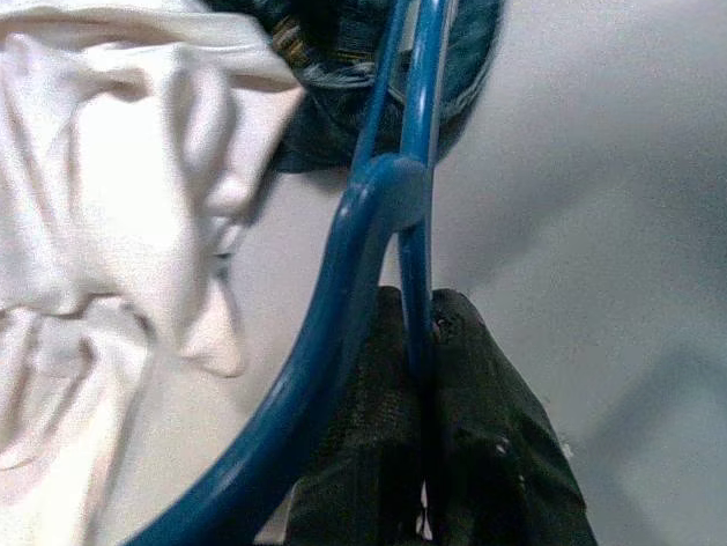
**How far into the scene is the spot at (x=505, y=21), counting from the camera?**
Approx. 5.9 inches

**Compare the spot at (x=534, y=85) with the spot at (x=414, y=484): which one is closer to the camera?**
The spot at (x=414, y=484)

**What distance is the spot at (x=134, y=83) from the camera at?**
Approx. 6.1 inches

**distance the spot at (x=134, y=83) and the spot at (x=67, y=364)**
Approx. 4.5 inches

**What distance is there between the spot at (x=505, y=21) and the spot at (x=414, y=484)?**
Approx. 5.7 inches

**Do you think the spot at (x=177, y=22) or the spot at (x=67, y=364) is closer to the camera?**
The spot at (x=177, y=22)

